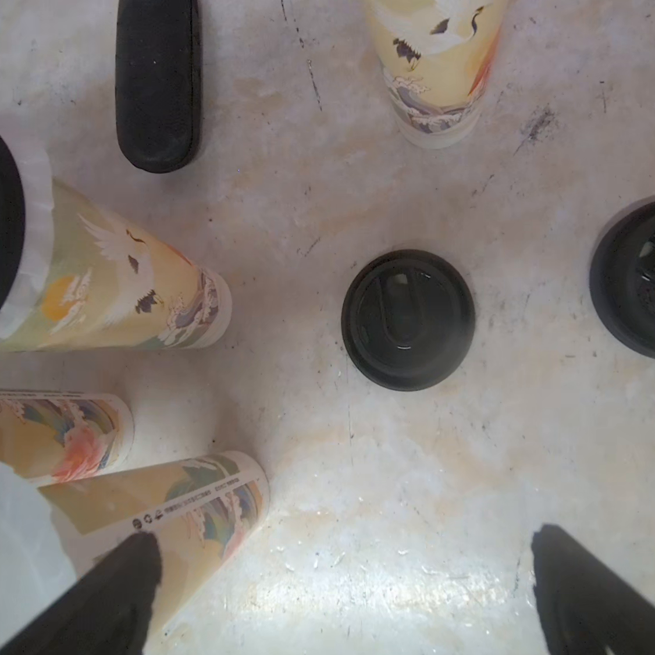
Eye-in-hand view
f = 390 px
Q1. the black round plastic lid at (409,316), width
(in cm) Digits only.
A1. 9

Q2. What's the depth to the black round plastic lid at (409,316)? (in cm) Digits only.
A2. 26

